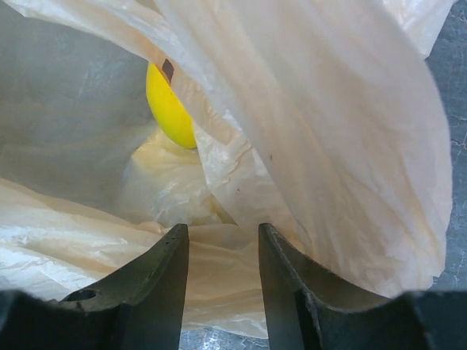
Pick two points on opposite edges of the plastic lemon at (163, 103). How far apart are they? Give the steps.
Actual size ≈ 3.7 cm
Edges: (146, 78), (193, 148)
Size in the image = √((193 − 146)² + (148 − 78)²) = 84 px
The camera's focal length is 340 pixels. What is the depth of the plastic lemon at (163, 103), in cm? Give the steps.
Distance from the camera = focal length × actual size / size in the image = 340 × 3.7 / 84 = 15.0 cm
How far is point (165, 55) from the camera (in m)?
0.139
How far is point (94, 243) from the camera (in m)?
0.139
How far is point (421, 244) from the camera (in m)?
0.140
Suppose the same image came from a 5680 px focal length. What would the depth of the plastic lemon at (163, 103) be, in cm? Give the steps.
Distance from the camera = focal length × actual size / size in the image = 5680 × 3.7 / 84 = 250.2 cm
